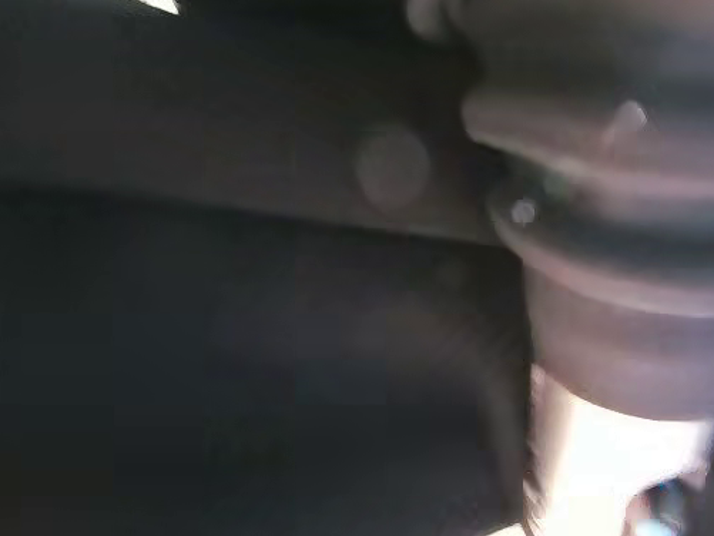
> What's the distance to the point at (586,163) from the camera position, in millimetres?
around 121 millimetres
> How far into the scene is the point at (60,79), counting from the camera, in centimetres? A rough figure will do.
around 11 centimetres
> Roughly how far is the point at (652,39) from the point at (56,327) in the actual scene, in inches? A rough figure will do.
around 6 inches
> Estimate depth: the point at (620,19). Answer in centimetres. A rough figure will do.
around 9 centimetres
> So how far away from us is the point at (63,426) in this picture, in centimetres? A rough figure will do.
around 9 centimetres
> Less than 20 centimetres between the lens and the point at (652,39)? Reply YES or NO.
YES
